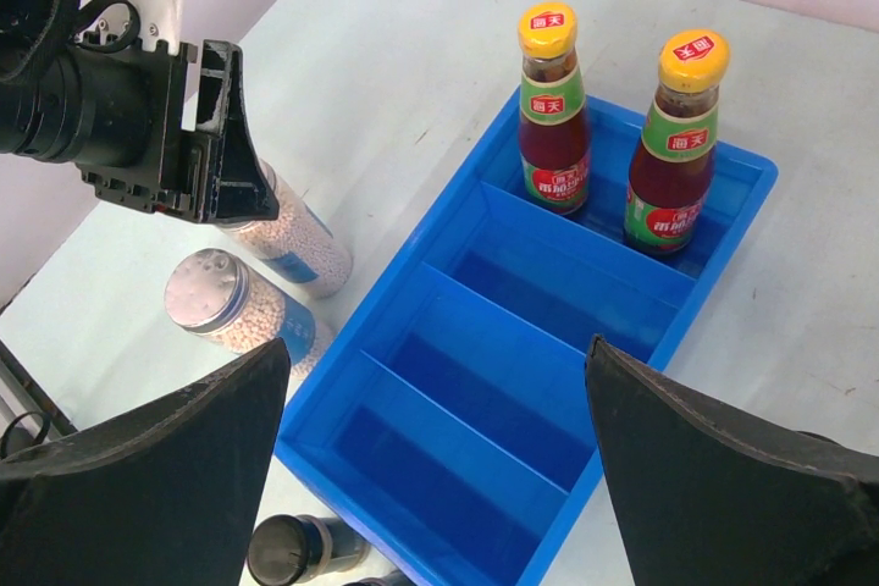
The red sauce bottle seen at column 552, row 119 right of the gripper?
yes
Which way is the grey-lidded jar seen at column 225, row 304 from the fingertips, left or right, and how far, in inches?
5.3 left
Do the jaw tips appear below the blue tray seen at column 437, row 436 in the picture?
no
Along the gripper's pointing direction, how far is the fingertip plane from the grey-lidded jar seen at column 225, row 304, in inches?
4.9
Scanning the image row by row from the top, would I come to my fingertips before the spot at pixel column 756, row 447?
yes
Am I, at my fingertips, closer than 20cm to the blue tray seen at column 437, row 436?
no
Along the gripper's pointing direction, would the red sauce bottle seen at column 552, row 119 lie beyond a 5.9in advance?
yes
